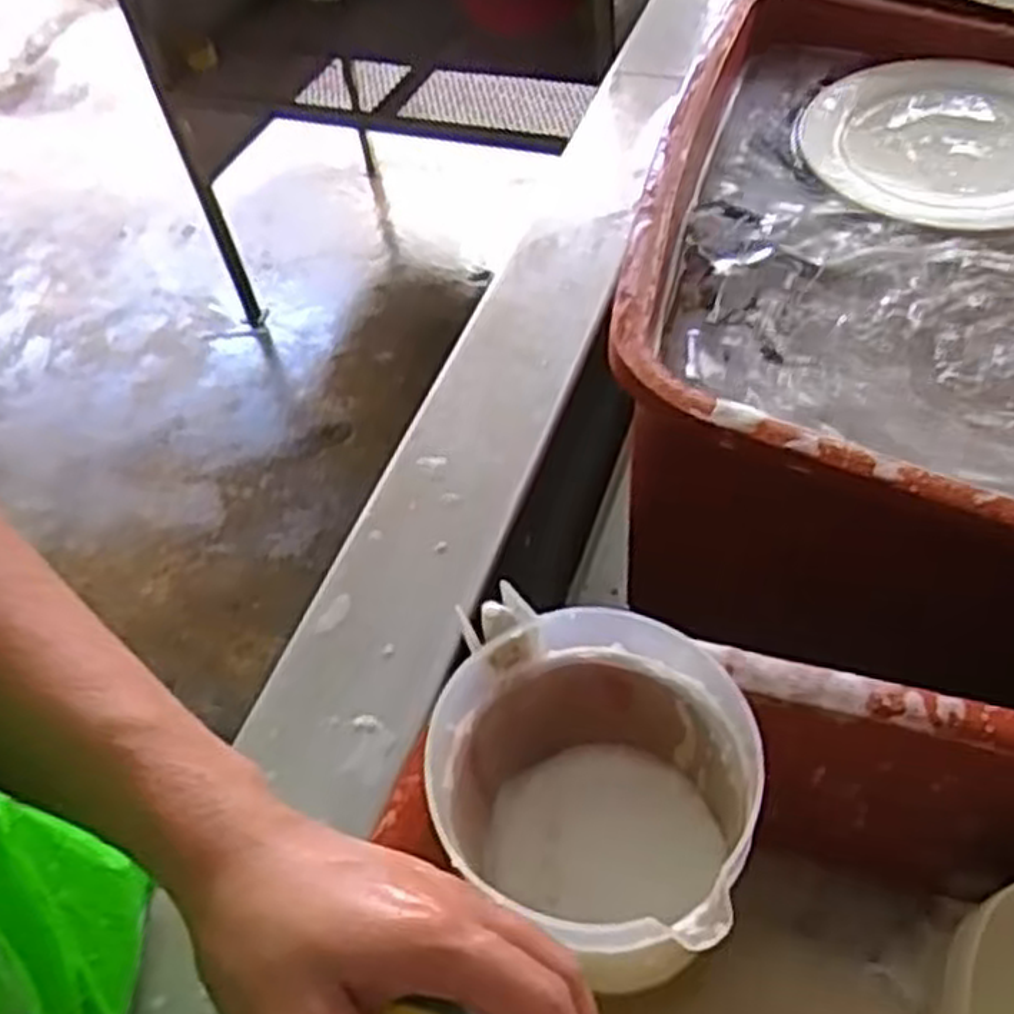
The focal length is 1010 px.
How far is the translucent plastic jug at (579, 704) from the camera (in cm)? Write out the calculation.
Opposite edges: (598, 606), (600, 995)
Physical span ≈ 18.5 cm
Apparent span = √((600 − 598)² + (995 − 606)²) = 389 px
Distance from the camera = focal length × physical span ÷ apparent span = 1010 × 18.5 ÷ 389 = 48.0 cm
